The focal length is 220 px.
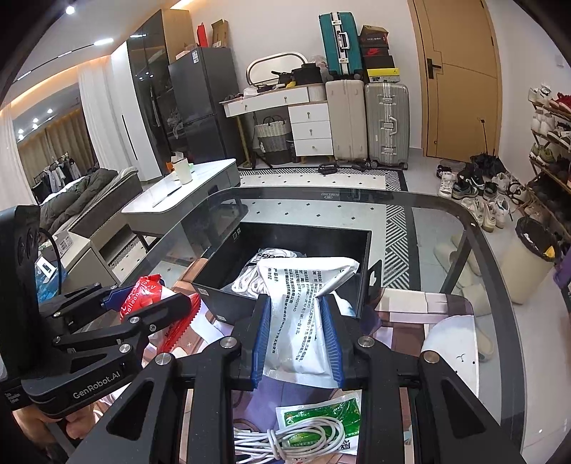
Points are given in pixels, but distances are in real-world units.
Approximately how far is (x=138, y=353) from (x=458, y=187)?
5.348ft

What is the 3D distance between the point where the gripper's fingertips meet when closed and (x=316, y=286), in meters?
0.017

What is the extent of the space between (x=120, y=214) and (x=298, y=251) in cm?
179.2

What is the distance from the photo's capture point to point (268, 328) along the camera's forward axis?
108mm

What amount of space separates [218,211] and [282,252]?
1.226ft

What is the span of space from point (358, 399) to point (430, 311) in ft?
0.448

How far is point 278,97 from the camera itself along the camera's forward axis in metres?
1.520

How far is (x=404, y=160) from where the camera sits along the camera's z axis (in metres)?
1.543

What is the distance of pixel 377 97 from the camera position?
1.271 meters

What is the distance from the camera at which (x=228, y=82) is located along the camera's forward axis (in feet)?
5.735

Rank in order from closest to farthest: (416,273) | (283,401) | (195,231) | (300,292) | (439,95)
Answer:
1. (300,292)
2. (283,401)
3. (195,231)
4. (416,273)
5. (439,95)

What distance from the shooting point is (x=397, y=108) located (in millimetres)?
1263

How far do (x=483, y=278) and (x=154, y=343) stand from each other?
437mm

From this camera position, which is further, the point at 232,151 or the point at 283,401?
the point at 232,151

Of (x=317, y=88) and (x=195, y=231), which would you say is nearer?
(x=195, y=231)

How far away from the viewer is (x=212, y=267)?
0.248 metres

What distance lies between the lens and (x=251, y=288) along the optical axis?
8.73 inches

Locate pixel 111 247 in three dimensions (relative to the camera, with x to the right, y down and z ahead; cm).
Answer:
(-151.8, 0.2, 132.1)

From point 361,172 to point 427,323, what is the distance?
1.608 m

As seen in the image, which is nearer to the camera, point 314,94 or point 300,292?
point 300,292

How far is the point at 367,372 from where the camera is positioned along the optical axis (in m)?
0.062

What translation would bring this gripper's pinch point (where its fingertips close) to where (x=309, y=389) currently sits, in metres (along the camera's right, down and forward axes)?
(0.012, 0.103, 0.053)

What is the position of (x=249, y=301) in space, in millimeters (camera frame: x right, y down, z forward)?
(-42, 48, 188)

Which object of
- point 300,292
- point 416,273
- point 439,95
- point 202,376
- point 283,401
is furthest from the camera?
point 439,95

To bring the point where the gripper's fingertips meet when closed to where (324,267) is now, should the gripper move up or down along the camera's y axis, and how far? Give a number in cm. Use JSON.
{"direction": "up", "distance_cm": 2.4}

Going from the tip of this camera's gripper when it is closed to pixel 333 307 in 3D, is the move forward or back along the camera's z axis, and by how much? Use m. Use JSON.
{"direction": "back", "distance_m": 0.025}

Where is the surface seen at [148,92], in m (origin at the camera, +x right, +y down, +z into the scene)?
(-1.841, -1.933, 1.735)
